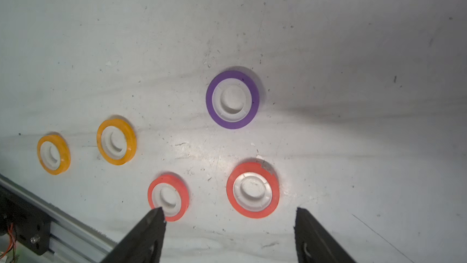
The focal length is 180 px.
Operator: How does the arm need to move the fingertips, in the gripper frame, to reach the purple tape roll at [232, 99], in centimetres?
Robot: 0.2 cm right; 1.9 cm up; 10.9 cm forward.
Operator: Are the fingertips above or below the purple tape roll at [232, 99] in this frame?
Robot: Below.
